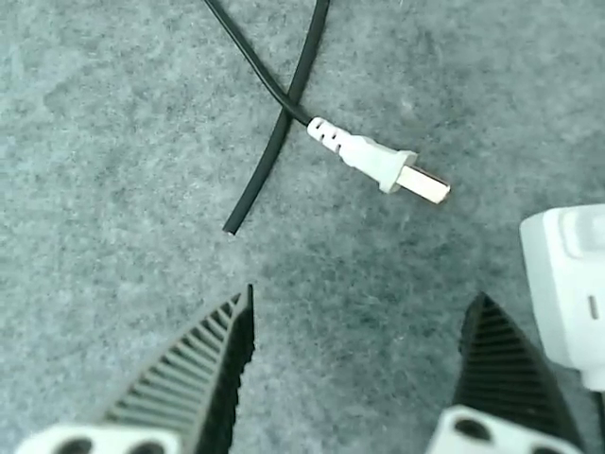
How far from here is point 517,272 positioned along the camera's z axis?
0.136 meters

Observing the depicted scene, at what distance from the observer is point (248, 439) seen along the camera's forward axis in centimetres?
13.9

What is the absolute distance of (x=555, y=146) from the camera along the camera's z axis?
0.136m

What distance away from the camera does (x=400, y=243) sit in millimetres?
138

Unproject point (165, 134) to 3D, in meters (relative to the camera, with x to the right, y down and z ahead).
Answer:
(-0.043, -0.030, 0.144)

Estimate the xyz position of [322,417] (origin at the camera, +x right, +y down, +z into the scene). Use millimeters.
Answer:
(9, 62, 138)

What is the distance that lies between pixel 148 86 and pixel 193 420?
0.109 m

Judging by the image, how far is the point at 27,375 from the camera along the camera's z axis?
0.148 meters

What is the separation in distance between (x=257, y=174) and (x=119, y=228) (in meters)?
0.050

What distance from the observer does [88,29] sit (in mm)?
146

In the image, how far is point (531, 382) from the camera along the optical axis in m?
0.076

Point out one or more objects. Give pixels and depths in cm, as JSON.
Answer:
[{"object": "loose plug", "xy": [378, 165], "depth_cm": 13.0}, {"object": "grey tabletop", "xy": [114, 124], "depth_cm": 14.5}]

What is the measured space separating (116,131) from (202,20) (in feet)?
0.154

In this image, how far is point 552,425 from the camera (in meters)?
0.068

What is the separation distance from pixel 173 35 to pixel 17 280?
99 millimetres
